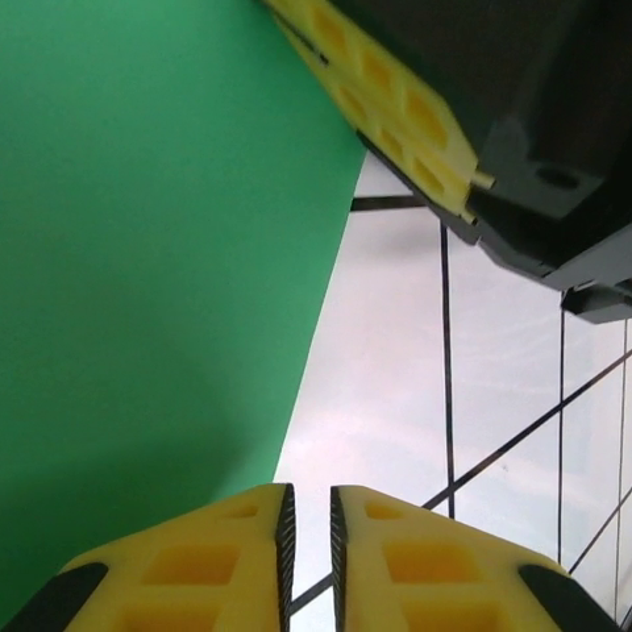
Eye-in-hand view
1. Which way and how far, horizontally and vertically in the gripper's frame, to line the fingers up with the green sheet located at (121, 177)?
3.5 cm to the left; 5.4 cm up
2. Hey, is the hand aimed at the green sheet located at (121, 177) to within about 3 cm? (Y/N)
N
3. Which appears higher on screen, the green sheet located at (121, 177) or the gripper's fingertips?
the green sheet located at (121, 177)
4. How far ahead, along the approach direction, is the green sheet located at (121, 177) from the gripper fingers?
2.6 cm
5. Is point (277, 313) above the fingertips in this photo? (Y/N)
Y
